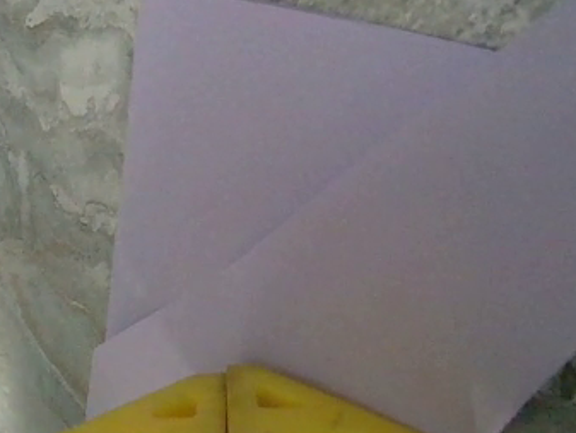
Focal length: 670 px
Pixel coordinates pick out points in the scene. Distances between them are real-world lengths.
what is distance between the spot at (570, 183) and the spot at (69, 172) ~9.6 centimeters
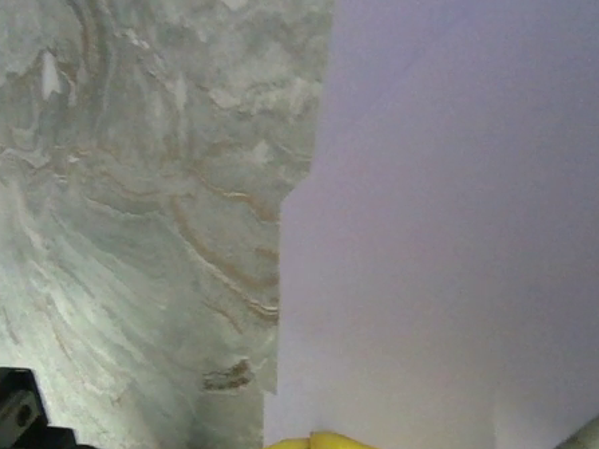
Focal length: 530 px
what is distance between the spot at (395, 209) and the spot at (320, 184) ~1.8 centimeters
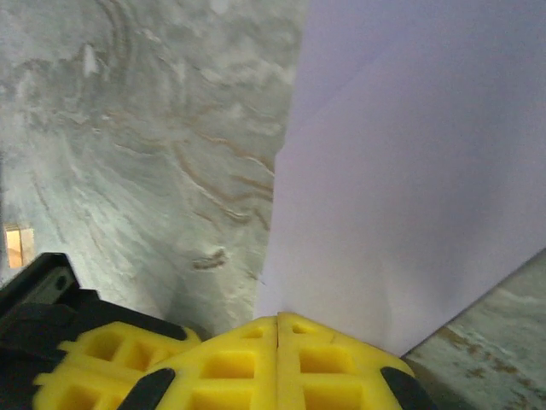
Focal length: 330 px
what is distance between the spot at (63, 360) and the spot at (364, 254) ~9.7 centimeters
